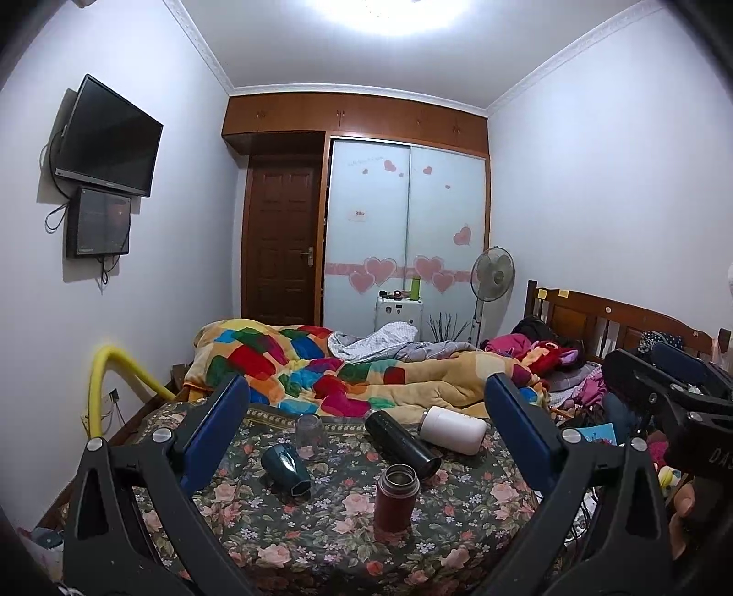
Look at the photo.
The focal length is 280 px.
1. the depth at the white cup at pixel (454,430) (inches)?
Close to 20.0 inches.
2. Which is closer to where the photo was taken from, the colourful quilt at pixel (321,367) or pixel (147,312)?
The closer one is the colourful quilt at pixel (321,367).
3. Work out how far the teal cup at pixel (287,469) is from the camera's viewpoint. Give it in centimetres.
Close to 39.7 centimetres.
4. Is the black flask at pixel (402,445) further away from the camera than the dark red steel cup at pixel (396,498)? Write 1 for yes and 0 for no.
1
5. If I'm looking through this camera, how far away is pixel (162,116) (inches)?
Around 43.2 inches.
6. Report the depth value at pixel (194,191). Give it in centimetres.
It's roughly 176.9 centimetres from the lens.
